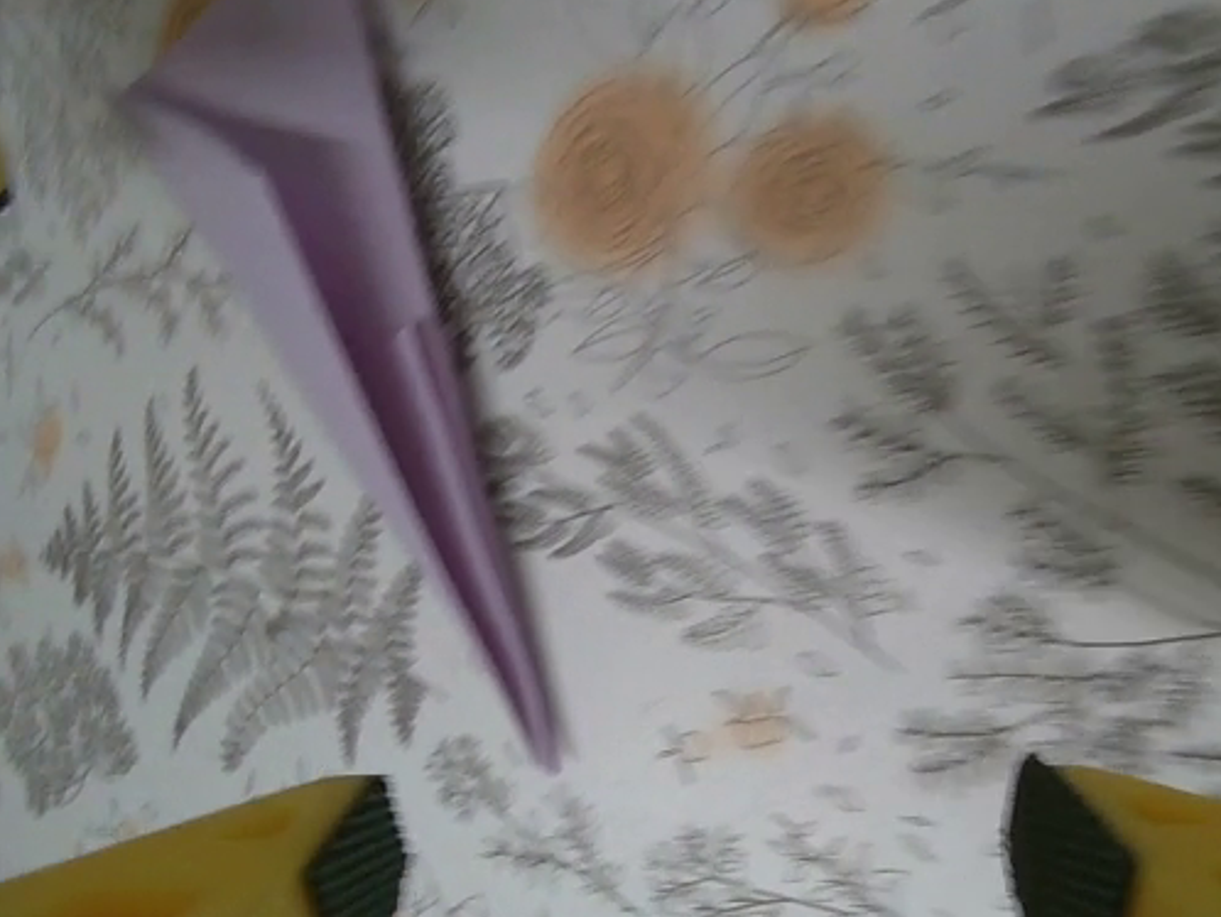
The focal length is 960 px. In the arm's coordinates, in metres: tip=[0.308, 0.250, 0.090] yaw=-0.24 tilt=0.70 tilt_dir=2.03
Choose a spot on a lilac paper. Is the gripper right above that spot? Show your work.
Lilac paper: pixel (263, 114)
Spot straight below the gripper: (926, 689)
Offset right in the image ≈ -0.157 m
Offset up in the image ≈ 0.132 m
Image right, in the arm's axes = (cos(yaw), sin(yaw)) = (cos(-0.24), sin(-0.24)) = (0.971, -0.238)
Image up, in the arm's axes = (-sin(yaw), cos(yaw)) = (0.238, 0.971)
Move = offset right · image right + offset up · image up = -0.157 · (0.971, -0.238) + 0.132 · (0.238, 0.971) = (-0.121, 0.166) m
Target = tip + move = (0.308, 0.250) + (-0.121, 0.166) = (0.187, 0.416) m
Length of the move = √((-0.121)² + 0.166²) = 0.205 m
Lined up (within 0.02 m)? 0.205 ≥ 0.02, so no
